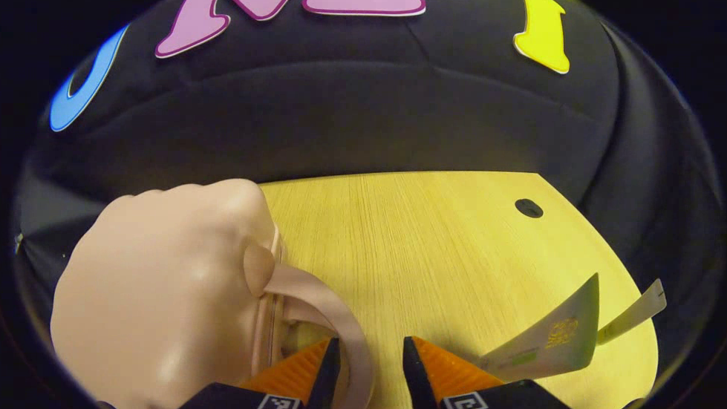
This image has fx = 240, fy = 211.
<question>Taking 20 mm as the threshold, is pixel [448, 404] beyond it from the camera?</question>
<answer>Yes</answer>
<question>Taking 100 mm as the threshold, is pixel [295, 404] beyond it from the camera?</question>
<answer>No</answer>
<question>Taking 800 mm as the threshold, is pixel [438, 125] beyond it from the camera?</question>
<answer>No</answer>
